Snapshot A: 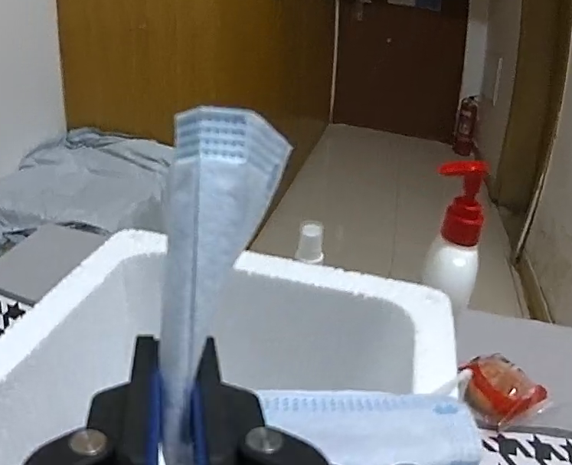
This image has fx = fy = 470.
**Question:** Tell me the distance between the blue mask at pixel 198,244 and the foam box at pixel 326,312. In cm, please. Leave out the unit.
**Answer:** 13

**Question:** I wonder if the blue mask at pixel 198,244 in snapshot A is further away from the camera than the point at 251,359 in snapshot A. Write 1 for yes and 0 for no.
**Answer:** 0

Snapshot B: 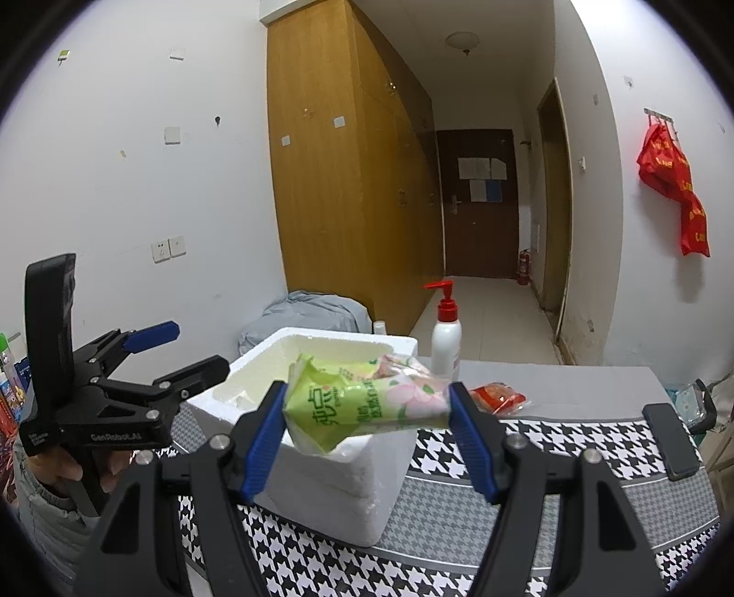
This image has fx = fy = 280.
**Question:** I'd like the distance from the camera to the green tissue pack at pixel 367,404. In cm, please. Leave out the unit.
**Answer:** 10

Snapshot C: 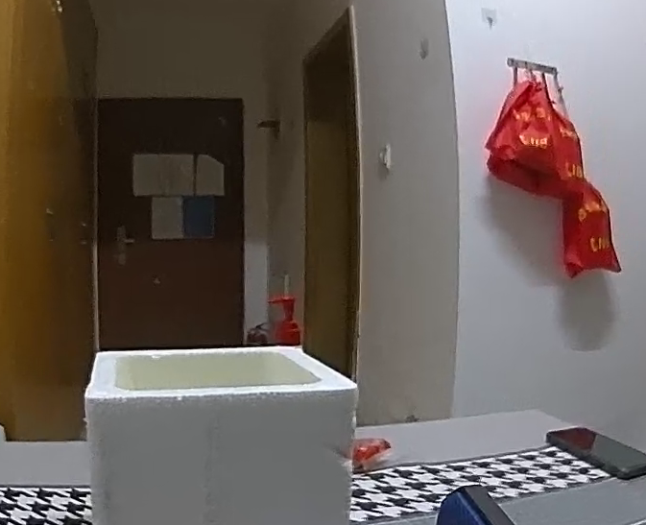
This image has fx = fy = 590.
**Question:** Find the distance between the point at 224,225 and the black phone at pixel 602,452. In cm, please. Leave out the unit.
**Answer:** 364

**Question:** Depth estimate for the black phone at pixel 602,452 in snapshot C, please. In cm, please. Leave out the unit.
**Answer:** 67

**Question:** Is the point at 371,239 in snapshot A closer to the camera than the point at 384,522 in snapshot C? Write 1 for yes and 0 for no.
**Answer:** 0

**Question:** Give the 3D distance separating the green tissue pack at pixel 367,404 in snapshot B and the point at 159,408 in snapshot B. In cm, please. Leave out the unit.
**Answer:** 11

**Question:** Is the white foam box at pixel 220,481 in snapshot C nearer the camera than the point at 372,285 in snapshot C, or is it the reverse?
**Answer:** white foam box at pixel 220,481 in snapshot C

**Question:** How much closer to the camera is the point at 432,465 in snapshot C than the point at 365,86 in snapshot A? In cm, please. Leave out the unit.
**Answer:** 297

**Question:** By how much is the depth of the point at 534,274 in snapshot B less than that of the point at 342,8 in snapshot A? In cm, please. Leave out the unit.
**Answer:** 51

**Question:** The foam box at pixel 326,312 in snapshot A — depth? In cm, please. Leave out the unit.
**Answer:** 23

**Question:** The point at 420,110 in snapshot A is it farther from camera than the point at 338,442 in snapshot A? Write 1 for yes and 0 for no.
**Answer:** 1

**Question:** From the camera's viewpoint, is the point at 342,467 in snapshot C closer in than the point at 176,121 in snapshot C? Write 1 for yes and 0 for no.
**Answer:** 1

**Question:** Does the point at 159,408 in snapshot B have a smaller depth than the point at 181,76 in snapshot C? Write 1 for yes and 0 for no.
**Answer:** 1

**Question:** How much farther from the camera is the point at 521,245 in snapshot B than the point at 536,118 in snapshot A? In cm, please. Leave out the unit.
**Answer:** 91

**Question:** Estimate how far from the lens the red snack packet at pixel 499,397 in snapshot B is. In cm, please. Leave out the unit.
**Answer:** 38

